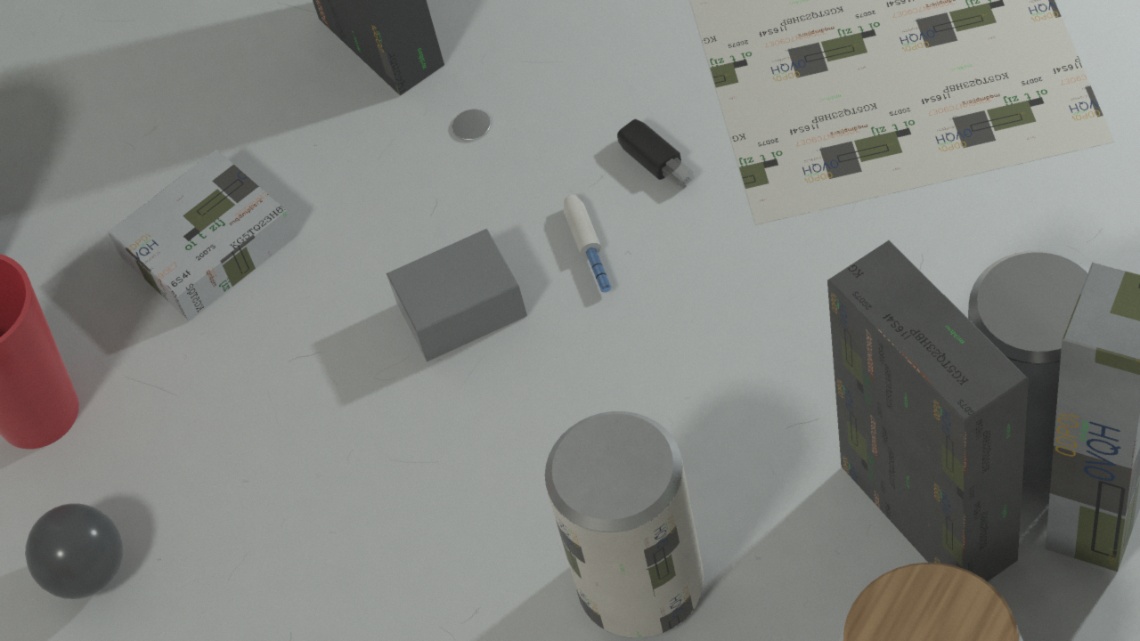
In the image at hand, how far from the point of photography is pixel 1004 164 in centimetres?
127.0

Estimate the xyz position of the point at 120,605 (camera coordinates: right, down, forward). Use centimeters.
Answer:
(-24.0, 15.3, 118.9)

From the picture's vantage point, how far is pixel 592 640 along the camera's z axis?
3.735 feet

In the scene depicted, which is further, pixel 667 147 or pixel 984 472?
pixel 667 147

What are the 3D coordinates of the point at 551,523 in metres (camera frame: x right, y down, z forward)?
(-0.010, 0.108, 1.180)

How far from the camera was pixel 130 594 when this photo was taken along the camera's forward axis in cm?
119.2

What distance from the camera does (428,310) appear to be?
48.44 inches

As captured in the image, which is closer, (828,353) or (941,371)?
(941,371)

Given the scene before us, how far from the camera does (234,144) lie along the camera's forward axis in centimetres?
135.9

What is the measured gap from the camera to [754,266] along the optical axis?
1.255 m

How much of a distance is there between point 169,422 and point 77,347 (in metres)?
0.083

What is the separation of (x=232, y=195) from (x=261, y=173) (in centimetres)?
4.5

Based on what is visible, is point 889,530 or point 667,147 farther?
point 667,147

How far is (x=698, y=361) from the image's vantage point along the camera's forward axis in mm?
1225

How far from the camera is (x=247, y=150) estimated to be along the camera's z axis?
4.447 ft

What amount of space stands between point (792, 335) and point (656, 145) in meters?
0.149

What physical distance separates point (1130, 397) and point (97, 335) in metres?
0.607

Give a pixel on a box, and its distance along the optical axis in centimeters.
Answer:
(202, 234), 128.9 centimeters
